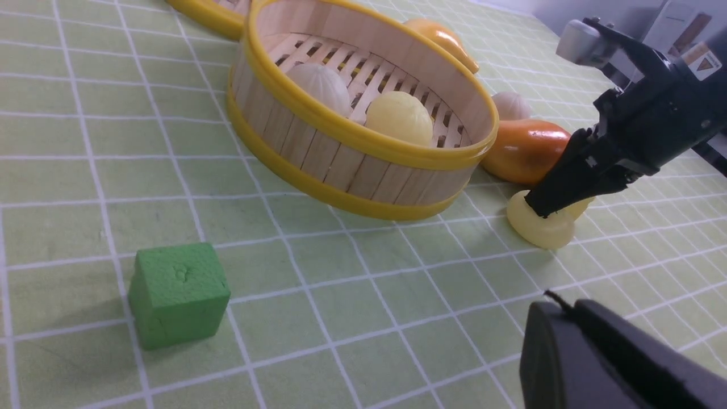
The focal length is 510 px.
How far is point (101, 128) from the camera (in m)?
0.326
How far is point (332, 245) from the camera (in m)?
0.336
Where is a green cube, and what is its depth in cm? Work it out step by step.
Pixel: (178, 290)
Opposite edges: (129, 303), (226, 282)
Size in the image = √((226 - 129)² + (303 - 282)²) = 99 px
Actual size ≈ 4.8 cm
Distance = focal length · actual size / size in the image = 510 · 4.8 / 99 = 24.7 cm
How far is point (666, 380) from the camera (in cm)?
8.6
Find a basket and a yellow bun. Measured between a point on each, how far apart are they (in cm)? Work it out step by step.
Basket: pixel (384, 178), depth ≈ 35.0 cm
Yellow bun: pixel (397, 115), depth ≈ 37.8 cm
Gap in the image plane ≈ 4.9 cm
Depth gap = 37.8 - 35.0 = 2.8 cm
Straight-line distance = √(gap in the image plane² + depth gap²) = √(4.9² + 2.8²) = 5.6 cm
